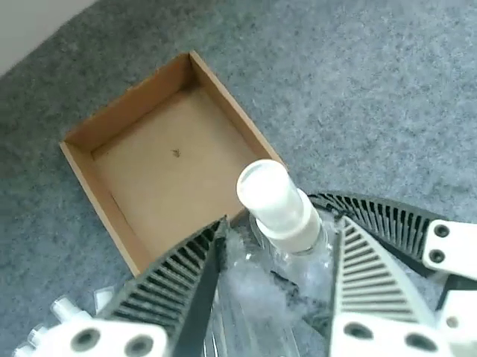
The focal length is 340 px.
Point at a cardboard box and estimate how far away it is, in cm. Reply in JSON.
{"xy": [161, 161], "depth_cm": 33.8}
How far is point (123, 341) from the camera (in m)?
0.073
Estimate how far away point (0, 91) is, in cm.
38.7
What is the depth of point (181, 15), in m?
0.383
